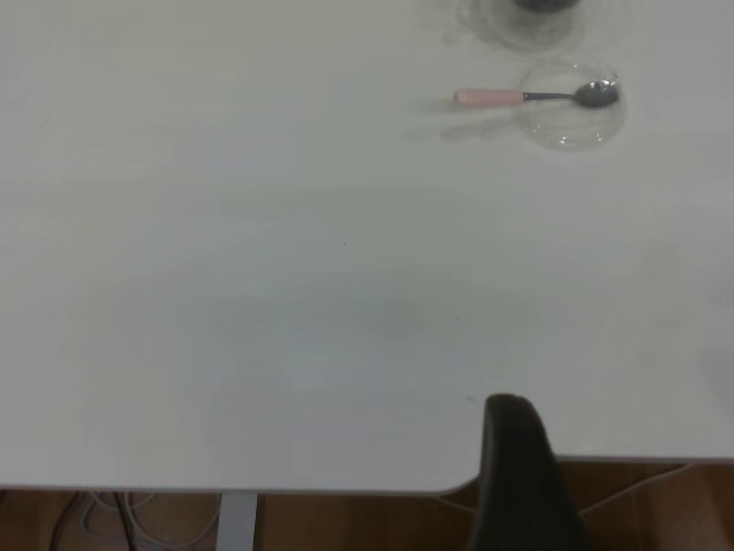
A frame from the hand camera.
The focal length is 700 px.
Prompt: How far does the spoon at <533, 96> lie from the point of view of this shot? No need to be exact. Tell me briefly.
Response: Estimated at 23 in.

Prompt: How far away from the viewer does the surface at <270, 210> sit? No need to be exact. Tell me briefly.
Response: I'd estimate 21 in.

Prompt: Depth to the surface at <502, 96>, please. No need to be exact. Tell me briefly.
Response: I'd estimate 22 in.

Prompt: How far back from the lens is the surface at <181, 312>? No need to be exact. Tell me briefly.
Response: Roughly 20 in from the viewpoint.

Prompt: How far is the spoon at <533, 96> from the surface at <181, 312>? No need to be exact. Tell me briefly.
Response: Around 13 in, point to point.

